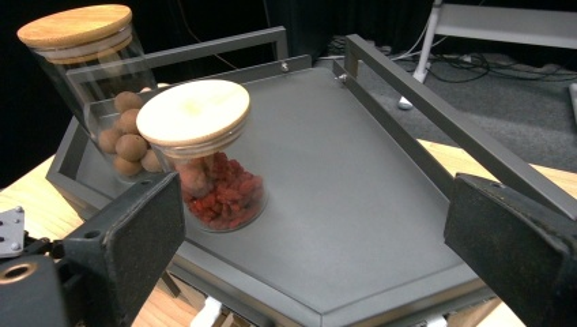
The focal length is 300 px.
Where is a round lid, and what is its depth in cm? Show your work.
Pixel: (199, 109)
Edges: (137, 127), (248, 99)
Size in pixels = sqrt((248 - 137)^2 + (127 - 99)^2) = 114 px
Real size: about 6.4 cm
Depth = focal length * real size / size in pixels = 300 * 6.4 / 114 = 16.8 cm
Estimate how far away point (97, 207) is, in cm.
21.3
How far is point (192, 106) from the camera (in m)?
0.176
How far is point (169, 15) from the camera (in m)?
1.373
